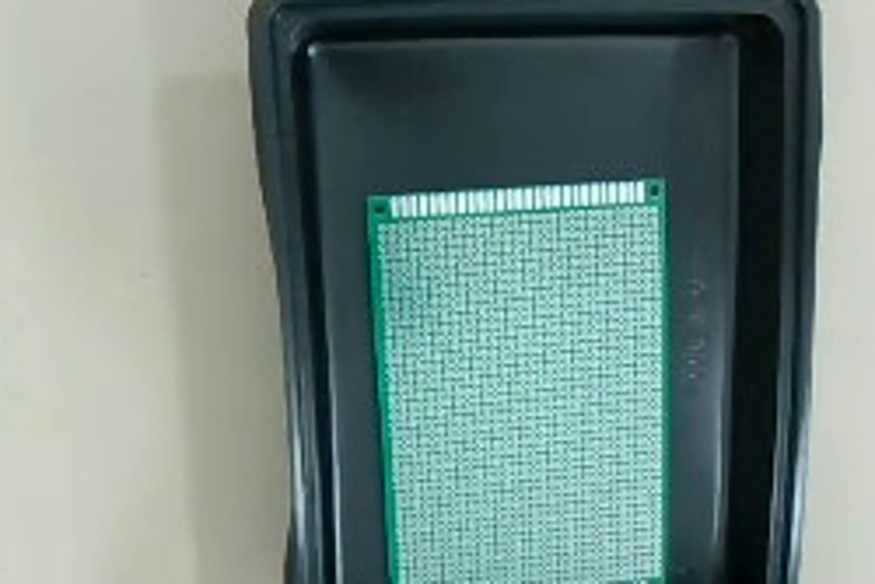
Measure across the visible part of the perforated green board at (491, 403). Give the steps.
Actual size ~ 7.9 cm
Edge pixels: (379, 410), (665, 393)
Apparent size = sqrt((665 - 379)**2 + (410 - 393)**2) = 287 px
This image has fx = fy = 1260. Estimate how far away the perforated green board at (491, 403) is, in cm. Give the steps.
Depth = focal length * actual size / apparent size = 1260 * 7.9 / 287 = 34.7 cm
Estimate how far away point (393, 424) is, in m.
0.336
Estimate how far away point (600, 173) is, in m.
0.314
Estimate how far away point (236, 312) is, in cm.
33.0
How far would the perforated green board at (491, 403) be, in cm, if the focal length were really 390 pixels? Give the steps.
Depth = focal length * actual size / apparent size = 390 * 7.9 / 287 = 10.7 cm
